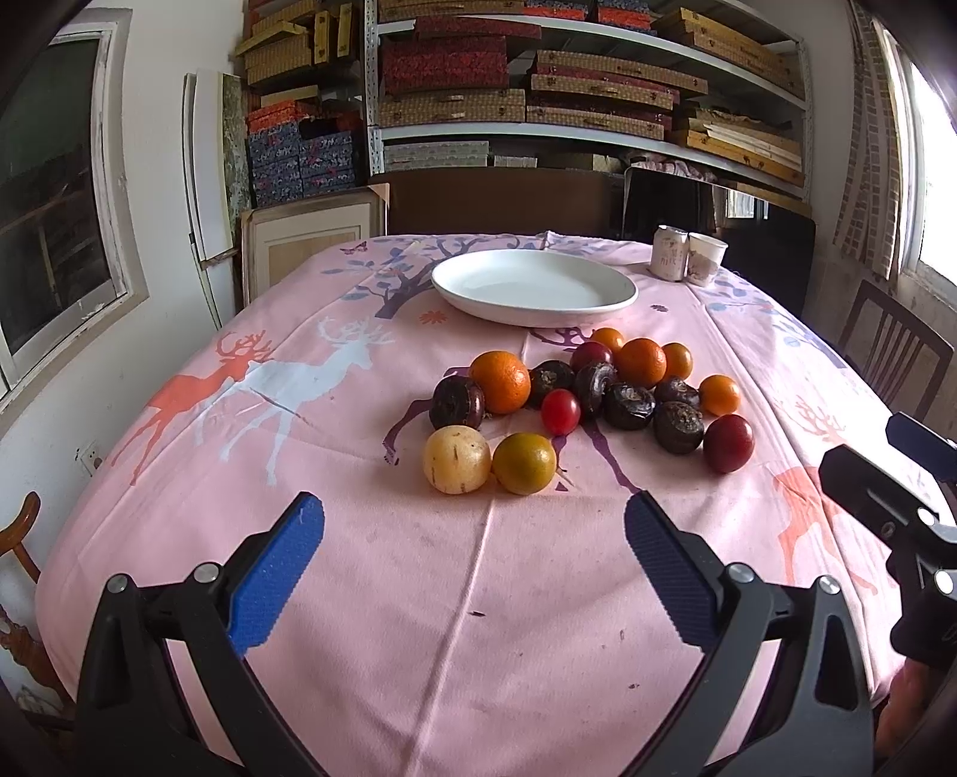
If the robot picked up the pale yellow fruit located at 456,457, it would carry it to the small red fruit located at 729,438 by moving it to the right in the frame.
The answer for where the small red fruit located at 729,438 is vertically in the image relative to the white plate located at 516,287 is down.
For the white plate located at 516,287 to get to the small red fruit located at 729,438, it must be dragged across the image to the right.
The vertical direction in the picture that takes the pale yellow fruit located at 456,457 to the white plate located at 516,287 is up.
